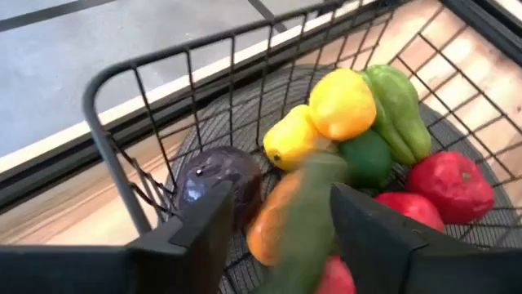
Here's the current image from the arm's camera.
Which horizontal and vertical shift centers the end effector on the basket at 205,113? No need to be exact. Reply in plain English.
Needs 66mm left and 0mm up to point at the basket at 205,113.
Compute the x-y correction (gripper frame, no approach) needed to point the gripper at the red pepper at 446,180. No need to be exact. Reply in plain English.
To center the red pepper at 446,180 on the tool axis, the gripper moves 144mm right and 44mm down.
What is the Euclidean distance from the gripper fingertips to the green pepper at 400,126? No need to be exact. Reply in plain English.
Around 176mm, I'd say.
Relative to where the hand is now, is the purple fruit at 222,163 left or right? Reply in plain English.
Left, as far as I can tell.
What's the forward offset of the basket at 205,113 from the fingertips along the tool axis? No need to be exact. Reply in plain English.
159mm or so.
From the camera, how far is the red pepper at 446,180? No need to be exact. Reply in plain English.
It's roughly 219mm from the lens.
